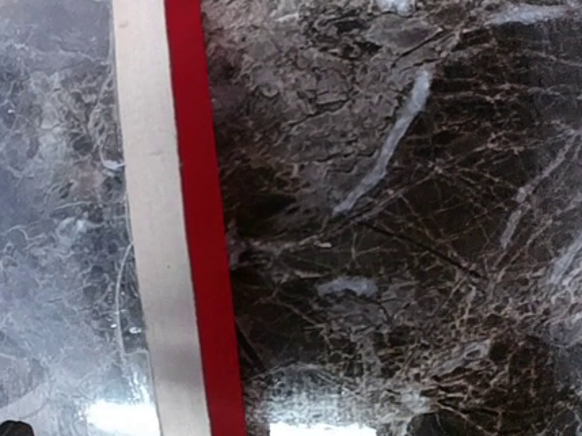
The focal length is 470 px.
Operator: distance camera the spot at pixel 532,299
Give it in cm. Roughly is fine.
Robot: About 10 cm from the camera.
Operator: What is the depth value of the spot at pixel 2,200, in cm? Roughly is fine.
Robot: That's 15 cm.
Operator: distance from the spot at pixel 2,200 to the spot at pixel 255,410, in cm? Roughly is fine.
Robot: Best guess: 12 cm.
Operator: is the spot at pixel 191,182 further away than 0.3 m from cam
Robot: No
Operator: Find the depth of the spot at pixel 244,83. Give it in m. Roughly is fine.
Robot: It's 0.12 m away.
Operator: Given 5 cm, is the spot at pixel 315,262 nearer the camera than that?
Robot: No
